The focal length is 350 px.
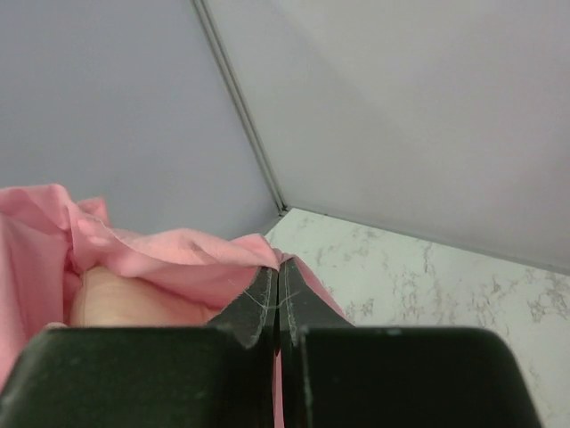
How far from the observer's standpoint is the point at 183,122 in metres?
0.937

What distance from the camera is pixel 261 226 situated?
122.8 centimetres

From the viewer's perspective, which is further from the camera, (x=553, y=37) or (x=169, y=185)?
(x=169, y=185)

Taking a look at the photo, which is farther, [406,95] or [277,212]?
[277,212]

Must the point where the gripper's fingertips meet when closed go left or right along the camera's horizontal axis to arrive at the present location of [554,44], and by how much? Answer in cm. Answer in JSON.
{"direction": "right", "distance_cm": 40.5}

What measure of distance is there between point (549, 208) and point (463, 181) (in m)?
0.160

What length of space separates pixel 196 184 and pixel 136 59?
35.0cm

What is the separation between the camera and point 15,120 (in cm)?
68.1

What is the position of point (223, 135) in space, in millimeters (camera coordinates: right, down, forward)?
(-179, -237, 1036)

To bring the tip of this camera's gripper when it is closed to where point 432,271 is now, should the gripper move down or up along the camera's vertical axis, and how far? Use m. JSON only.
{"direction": "down", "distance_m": 0.113}

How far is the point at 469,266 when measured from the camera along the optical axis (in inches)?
31.37

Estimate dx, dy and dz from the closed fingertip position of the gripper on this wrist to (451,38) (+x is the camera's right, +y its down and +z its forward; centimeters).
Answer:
(29.0, -32.3, 44.3)

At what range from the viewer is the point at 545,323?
25.44 inches

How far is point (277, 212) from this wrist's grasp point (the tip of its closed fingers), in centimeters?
112.2

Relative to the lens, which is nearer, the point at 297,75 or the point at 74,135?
the point at 74,135

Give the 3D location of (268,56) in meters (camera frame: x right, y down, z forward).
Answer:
(-0.037, -0.398, 0.873)

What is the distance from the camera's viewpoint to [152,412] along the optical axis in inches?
1.16

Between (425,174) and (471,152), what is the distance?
0.119 m

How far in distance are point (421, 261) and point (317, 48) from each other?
1.825 feet

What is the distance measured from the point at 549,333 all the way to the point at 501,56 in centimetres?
49.7

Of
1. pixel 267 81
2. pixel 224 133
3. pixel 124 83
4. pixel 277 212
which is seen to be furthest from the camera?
pixel 277 212

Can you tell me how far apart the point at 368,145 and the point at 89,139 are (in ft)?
2.129

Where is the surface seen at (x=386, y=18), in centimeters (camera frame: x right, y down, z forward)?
(19.0, -36.4, 63.9)

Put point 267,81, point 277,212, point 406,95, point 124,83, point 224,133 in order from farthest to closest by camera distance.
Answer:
1. point 277,212
2. point 224,133
3. point 267,81
4. point 124,83
5. point 406,95

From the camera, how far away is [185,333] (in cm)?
3.4

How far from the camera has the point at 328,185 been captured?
103.9cm

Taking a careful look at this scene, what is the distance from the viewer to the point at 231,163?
1.080 meters
